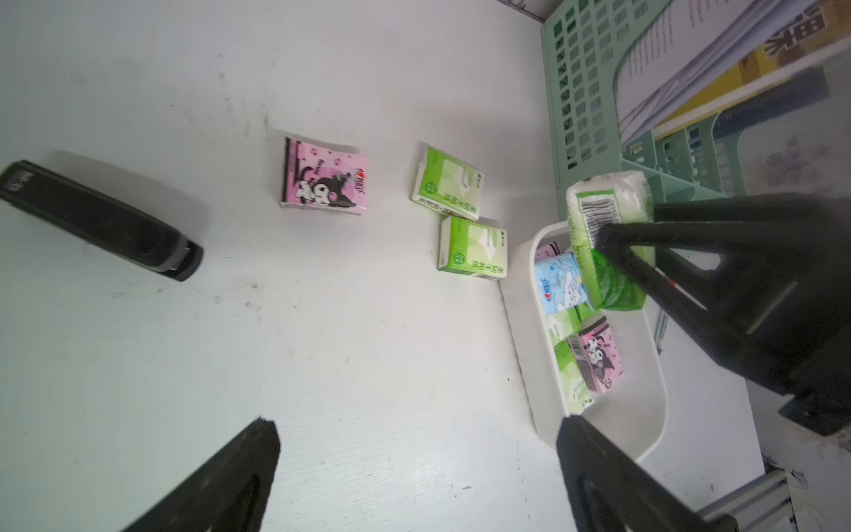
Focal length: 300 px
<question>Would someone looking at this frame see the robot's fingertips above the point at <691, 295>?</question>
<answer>no</answer>
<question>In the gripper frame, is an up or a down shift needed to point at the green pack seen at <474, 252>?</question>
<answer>down</answer>
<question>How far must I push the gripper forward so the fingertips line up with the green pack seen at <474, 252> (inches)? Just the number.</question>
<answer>8.7</answer>
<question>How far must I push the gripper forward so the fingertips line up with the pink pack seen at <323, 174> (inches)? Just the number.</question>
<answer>8.0</answer>
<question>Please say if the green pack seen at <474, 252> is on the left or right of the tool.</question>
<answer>right</answer>
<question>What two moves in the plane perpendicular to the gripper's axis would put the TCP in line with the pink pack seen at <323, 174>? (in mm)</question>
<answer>left by 84, then up by 34</answer>
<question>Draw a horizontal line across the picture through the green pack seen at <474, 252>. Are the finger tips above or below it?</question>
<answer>below</answer>
